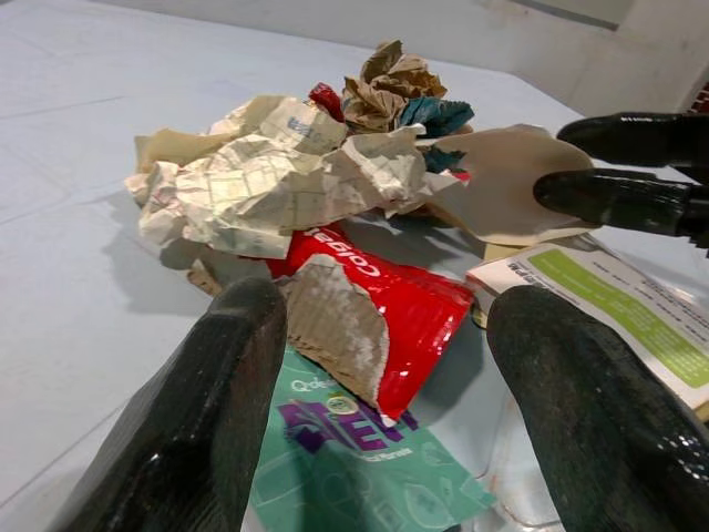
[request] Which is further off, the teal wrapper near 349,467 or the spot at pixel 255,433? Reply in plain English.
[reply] Between the teal wrapper near 349,467 and the spot at pixel 255,433, the object deeper in the scene is the teal wrapper near 349,467.
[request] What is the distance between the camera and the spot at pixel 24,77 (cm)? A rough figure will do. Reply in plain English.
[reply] The spot at pixel 24,77 has a depth from the camera of 34 cm.
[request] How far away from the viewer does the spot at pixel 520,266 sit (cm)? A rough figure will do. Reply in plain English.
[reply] The spot at pixel 520,266 lies at roughly 22 cm from the camera.
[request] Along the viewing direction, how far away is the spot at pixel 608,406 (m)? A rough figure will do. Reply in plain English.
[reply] The spot at pixel 608,406 sits 0.06 m from the camera.
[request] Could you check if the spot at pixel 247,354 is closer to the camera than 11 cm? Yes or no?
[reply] Yes
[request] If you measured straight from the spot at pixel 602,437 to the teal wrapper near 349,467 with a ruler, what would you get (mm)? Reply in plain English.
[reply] As the crow flies, the spot at pixel 602,437 to the teal wrapper near 349,467 is 77 mm.
